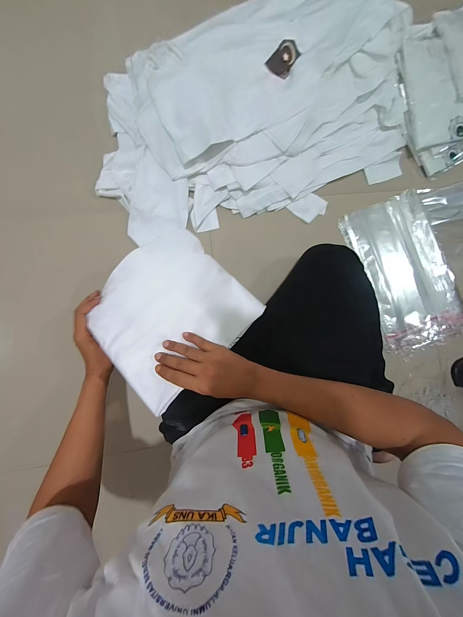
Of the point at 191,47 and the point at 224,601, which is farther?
the point at 191,47

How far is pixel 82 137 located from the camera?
3.531ft

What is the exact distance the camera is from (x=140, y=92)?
56.4cm

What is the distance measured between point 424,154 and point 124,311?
0.86m

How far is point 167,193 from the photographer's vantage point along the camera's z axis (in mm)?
587

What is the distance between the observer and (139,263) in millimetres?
446

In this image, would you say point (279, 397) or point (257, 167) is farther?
point (257, 167)

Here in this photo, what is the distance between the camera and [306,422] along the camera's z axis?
374 mm

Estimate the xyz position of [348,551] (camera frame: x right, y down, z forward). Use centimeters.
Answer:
(9.3, 19.5, 19.0)

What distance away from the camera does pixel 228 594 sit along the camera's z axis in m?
0.17

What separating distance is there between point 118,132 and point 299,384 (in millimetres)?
712

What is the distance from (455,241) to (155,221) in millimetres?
876

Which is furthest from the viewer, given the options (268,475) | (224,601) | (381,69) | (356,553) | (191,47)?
(381,69)

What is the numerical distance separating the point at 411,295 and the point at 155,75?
820mm

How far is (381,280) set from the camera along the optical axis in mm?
650

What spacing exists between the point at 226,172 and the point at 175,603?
0.69 m

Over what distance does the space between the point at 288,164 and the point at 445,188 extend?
47.5 centimetres

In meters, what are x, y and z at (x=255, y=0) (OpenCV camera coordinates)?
(0.057, -0.731, 0.573)

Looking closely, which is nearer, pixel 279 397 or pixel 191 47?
pixel 279 397

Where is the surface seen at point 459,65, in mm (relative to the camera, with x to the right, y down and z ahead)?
(587, -628, 622)

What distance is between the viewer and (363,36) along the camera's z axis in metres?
0.54

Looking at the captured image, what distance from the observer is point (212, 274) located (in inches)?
18.96

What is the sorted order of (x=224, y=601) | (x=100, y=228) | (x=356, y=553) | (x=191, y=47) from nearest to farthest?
(x=224, y=601)
(x=356, y=553)
(x=191, y=47)
(x=100, y=228)
